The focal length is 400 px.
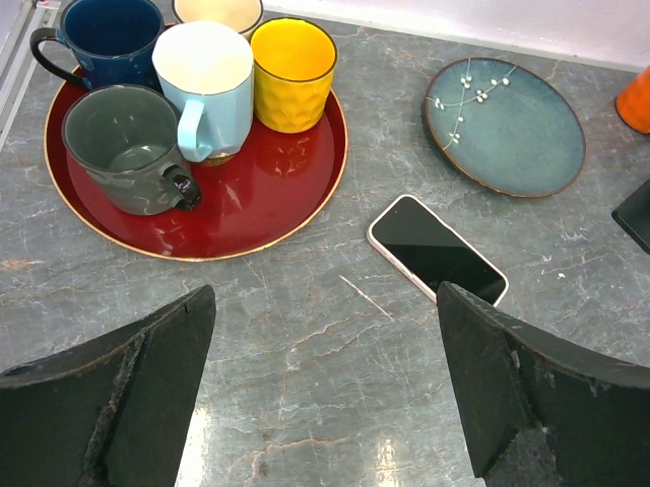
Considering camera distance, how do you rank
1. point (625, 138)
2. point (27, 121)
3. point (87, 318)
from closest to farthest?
point (87, 318)
point (27, 121)
point (625, 138)

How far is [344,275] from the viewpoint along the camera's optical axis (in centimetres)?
40.2

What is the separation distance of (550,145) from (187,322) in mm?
524

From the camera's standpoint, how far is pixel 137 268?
371 mm

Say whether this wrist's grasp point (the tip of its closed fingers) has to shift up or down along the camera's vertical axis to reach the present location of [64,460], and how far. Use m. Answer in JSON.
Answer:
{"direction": "down", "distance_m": 0.018}

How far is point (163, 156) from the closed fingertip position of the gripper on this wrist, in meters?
0.233

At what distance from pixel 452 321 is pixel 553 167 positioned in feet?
1.448

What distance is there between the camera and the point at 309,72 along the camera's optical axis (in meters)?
0.436

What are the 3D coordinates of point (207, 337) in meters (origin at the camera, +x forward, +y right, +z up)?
(0.141, -0.044, -0.033)

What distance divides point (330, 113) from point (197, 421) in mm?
347

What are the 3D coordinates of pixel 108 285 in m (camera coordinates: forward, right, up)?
(0.361, -0.203, -0.037)

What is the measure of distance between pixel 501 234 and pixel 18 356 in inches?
19.02

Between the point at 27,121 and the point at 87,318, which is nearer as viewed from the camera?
the point at 87,318

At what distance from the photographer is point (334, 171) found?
1.415 feet

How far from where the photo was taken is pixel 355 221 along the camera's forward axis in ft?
1.406

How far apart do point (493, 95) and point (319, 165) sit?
266mm

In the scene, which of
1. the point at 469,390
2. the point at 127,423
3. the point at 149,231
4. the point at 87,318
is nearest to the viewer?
the point at 127,423

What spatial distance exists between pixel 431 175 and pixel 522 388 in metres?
0.410

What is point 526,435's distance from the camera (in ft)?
0.271

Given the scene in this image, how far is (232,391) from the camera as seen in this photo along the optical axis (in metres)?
0.344

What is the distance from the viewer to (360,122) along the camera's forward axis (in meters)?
0.482

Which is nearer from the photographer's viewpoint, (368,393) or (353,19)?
(368,393)

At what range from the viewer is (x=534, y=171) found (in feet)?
1.584

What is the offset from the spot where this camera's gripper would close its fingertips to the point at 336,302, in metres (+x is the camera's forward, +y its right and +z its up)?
(0.241, 0.007, -0.038)

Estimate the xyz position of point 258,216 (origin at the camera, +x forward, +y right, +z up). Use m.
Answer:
(0.408, -0.074, 0.029)

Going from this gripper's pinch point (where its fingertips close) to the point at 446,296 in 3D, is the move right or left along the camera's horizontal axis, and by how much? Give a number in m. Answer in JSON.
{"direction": "right", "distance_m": 0.042}

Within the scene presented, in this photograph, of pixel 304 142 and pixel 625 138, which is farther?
pixel 625 138
